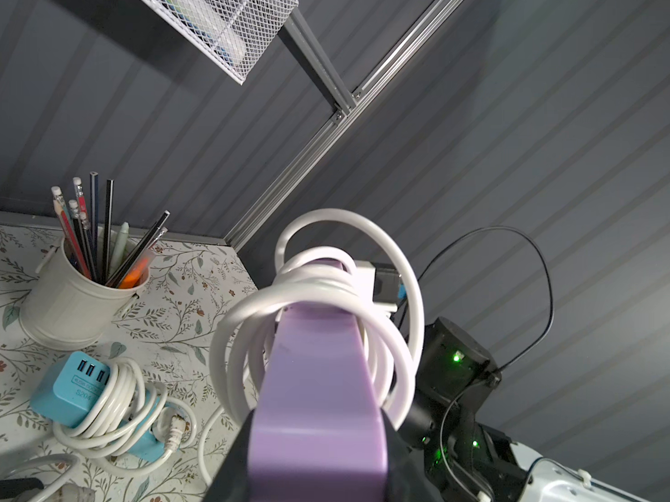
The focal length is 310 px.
Pixel 355,352 sits 91mm from the camera.
The estimated distance from pixel 178,458 to the pencil cup at 67,304 is 222mm.
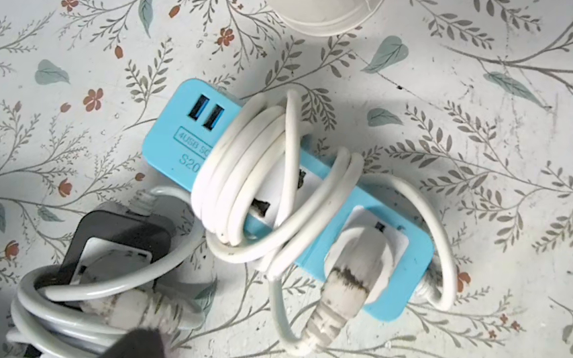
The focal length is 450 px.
The blue strip at 180,150 sits 252mm from the camera.
The estimated distance from the blue strip at 180,150 to pixel 154,106 is 102mm.
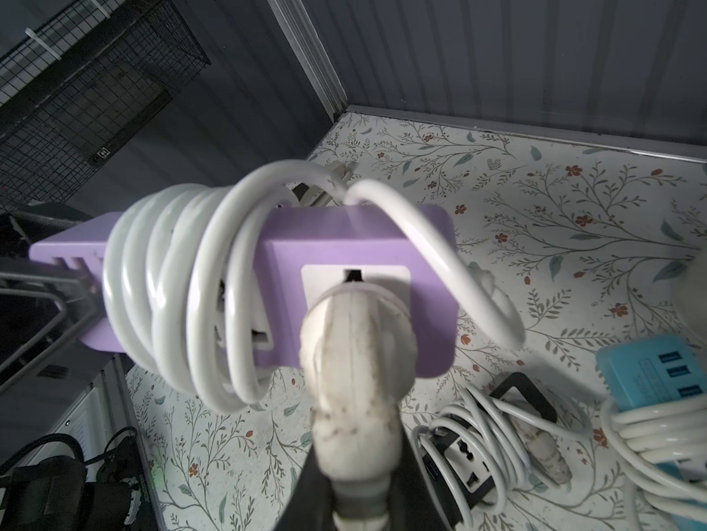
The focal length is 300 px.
Pixel 590,299 sits 300mm from the camera.
The estimated distance from pixel 604,365 to the purple power strip at 357,229 is 259mm.
